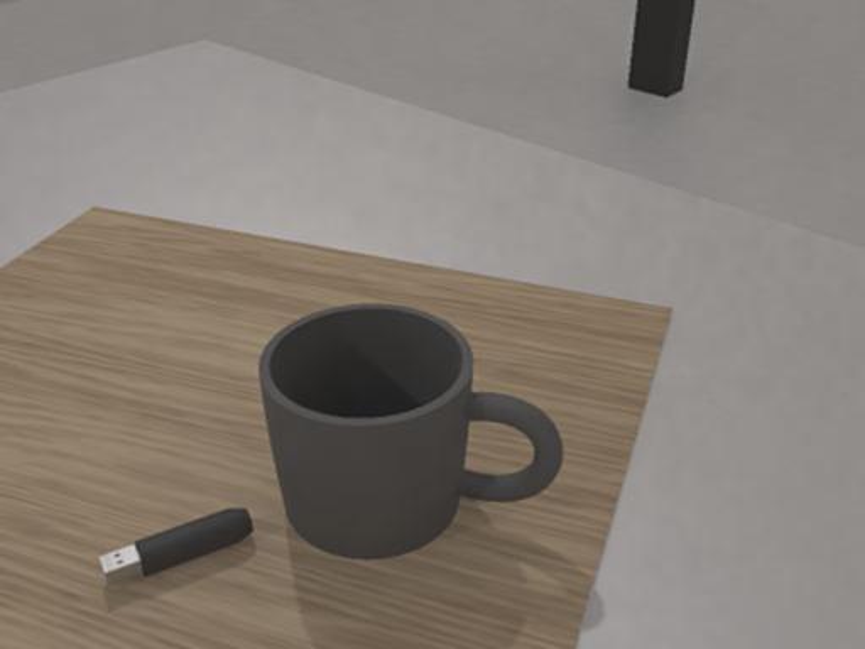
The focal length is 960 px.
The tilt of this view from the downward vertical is 58°.
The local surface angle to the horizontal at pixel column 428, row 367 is 87°.
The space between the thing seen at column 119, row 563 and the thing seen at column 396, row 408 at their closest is 13 mm.
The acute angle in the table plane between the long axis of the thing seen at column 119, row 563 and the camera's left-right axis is 29°.
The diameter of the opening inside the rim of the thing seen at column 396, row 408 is 66 mm.
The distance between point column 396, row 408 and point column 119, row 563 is 116 mm.
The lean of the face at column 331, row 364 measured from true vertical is 3°.
